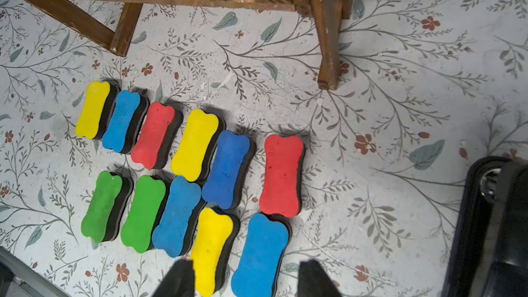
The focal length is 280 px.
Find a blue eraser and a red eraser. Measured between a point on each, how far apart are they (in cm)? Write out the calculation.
Blue eraser: pixel (254, 281), depth ~ 25.5 cm
Red eraser: pixel (284, 149), depth ~ 27.2 cm
Difference across the image ~ 11.4 cm
Depth difference = 27.2 - 25.5 = 1.7 cm
Straight-line distance = sqrt(difference across the image**2 + depth difference**2) = sqrt(11.4**2 + 1.7**2) = 11.5 cm
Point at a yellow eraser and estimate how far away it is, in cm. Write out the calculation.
Position in the image: (217, 227)
Edge pixels: (192, 248), (227, 258)
Size in pixels = sqrt((227 - 192)**2 + (258 - 248)**2) = 36 px
True size ~ 3.5 cm
Distance from the camera = focal length * true size / size in pixels = 280 * 3.5 / 36 = 27.2 cm
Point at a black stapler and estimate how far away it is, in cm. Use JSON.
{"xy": [514, 203], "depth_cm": 17.5}
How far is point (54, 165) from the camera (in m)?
0.394
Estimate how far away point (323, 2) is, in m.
0.158
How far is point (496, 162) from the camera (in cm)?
22.6
